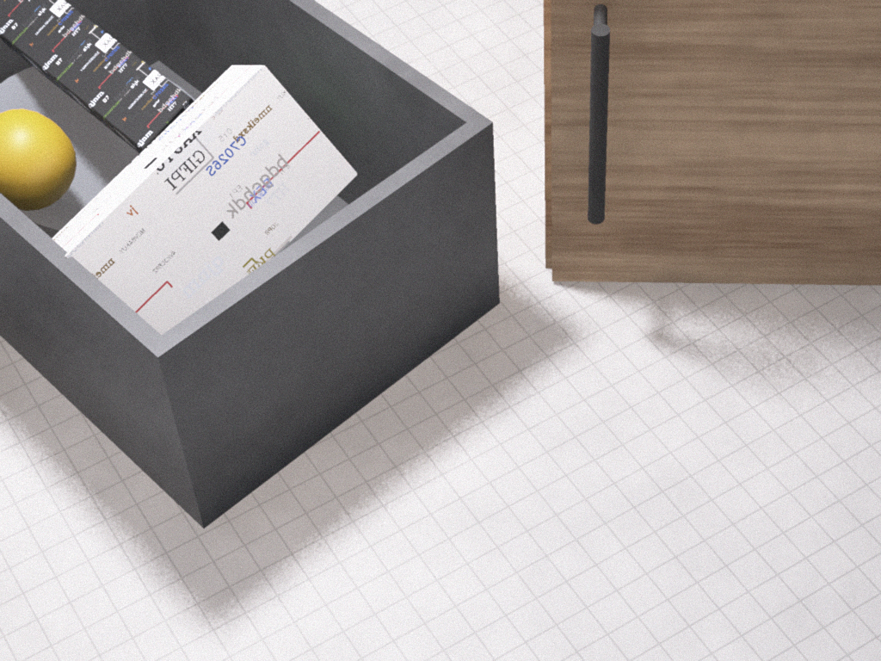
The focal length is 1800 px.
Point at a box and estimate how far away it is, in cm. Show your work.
Position in the image: (208, 199)
Endpoints: (115, 294), (304, 112)
Apparent size = √((304 − 115)² + (294 − 112)²) = 262 px
Physical size ≈ 15.9 cm
Distance from the camera = focal length × physical size ÷ apparent size = 1800 × 15.9 ÷ 262 = 109.2 cm
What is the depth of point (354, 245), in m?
1.071
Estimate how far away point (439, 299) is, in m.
1.174
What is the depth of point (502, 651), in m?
1.060
